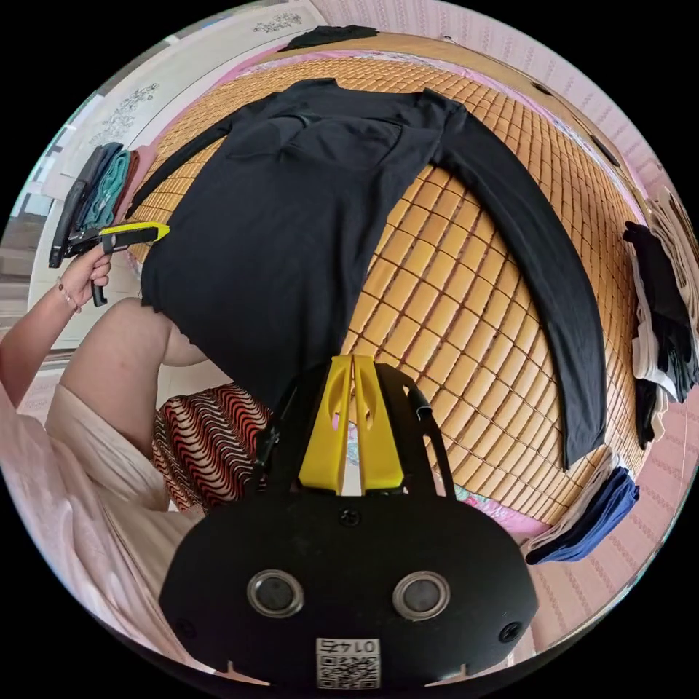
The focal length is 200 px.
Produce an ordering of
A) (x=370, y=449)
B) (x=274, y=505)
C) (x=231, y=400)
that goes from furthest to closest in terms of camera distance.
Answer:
(x=231, y=400) → (x=370, y=449) → (x=274, y=505)

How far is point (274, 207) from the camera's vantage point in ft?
0.665

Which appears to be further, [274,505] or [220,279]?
[220,279]

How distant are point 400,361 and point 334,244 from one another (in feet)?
0.462

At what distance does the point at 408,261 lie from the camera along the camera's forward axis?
0.630 ft

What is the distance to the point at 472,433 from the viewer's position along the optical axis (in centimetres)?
19.1

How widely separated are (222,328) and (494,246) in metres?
0.339

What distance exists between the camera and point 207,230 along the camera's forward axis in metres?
0.220

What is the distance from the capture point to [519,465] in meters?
0.180

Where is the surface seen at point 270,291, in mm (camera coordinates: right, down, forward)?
(-91, -72, 212)

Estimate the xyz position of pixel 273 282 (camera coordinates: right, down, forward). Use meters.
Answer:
(-0.087, -0.083, 0.211)

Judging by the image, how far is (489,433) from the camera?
0.614ft

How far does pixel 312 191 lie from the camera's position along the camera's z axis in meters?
0.194

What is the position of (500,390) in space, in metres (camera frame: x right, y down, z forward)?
(0.160, 0.036, 0.184)

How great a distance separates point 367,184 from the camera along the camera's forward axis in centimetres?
18.3

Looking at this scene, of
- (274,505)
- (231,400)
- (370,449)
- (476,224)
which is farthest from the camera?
(231,400)

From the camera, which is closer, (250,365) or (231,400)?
(250,365)

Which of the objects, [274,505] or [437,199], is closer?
[274,505]

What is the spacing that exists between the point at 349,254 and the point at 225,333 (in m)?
0.179

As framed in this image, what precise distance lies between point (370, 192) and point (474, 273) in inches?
5.61

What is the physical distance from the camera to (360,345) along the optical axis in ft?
0.672

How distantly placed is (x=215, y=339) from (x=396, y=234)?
0.840ft

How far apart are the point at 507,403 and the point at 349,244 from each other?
0.788ft
